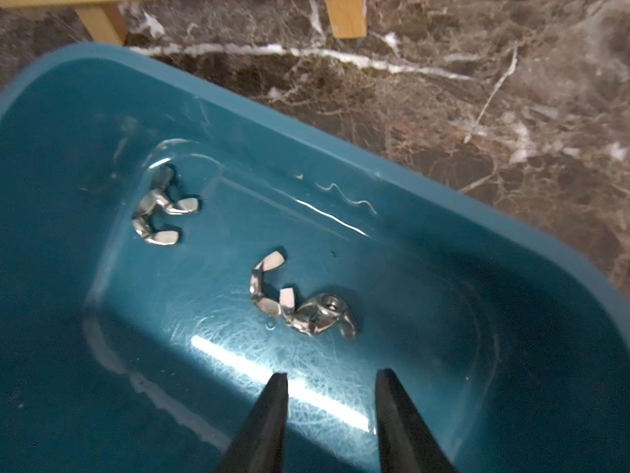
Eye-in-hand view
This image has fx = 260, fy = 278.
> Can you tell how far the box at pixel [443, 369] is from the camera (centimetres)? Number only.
13.0
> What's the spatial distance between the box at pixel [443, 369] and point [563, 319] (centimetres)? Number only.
6.4
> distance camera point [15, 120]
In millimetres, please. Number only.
112
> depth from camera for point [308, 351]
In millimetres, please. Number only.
144
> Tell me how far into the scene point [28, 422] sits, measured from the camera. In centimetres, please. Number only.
12.6
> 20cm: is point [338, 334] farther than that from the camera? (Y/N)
N.
